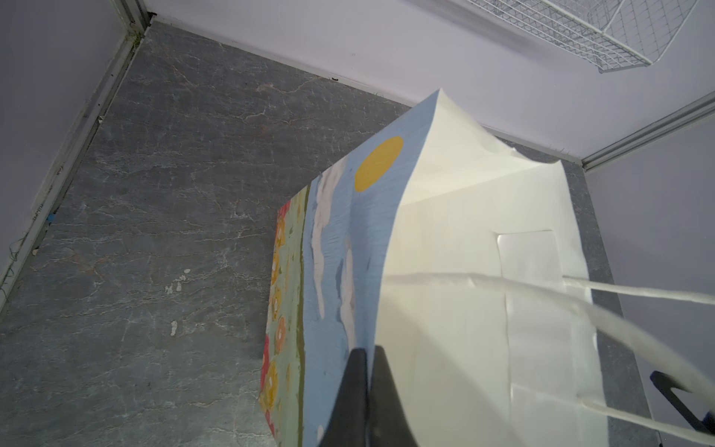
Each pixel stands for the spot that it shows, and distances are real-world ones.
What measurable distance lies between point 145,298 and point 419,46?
604mm

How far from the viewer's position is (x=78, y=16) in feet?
1.184

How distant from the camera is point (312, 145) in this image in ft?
1.564

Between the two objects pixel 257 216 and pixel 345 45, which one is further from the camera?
pixel 345 45

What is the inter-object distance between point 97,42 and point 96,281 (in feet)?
1.151

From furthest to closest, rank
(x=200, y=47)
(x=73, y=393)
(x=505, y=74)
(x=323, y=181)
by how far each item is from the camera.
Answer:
1. (x=505, y=74)
2. (x=200, y=47)
3. (x=73, y=393)
4. (x=323, y=181)

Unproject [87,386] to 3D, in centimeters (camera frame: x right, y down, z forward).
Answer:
(-31.4, 17.8, 28.7)

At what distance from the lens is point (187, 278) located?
348 mm

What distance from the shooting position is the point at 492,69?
1.754 ft

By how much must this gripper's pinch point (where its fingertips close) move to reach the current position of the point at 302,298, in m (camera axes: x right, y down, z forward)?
(-0.036, -0.007, 0.058)

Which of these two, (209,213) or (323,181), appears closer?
(323,181)

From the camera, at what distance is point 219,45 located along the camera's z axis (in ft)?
1.567

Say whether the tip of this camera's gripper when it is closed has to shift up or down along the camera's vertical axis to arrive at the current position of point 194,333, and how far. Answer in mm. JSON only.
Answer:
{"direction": "down", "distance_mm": 89}

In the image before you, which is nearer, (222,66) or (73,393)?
(73,393)

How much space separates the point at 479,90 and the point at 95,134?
0.712 metres

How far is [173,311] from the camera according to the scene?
33.2 cm

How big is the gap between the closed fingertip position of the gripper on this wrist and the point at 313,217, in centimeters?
8.7

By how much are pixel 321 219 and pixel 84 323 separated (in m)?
0.368

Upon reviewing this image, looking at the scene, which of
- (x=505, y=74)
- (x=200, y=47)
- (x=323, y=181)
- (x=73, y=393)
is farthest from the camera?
(x=505, y=74)

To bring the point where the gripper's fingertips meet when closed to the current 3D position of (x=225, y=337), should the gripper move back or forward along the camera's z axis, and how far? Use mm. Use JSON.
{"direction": "forward", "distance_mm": 248}

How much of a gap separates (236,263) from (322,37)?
0.428m

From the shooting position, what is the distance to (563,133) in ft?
2.250

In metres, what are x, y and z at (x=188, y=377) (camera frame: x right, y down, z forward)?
(-0.220, 0.186, 0.317)

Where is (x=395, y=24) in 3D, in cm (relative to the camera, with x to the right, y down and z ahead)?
(6.1, -34.2, 47.0)

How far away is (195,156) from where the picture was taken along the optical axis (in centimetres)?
40.1

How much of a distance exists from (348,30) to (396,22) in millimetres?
92

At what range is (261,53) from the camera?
50.3cm
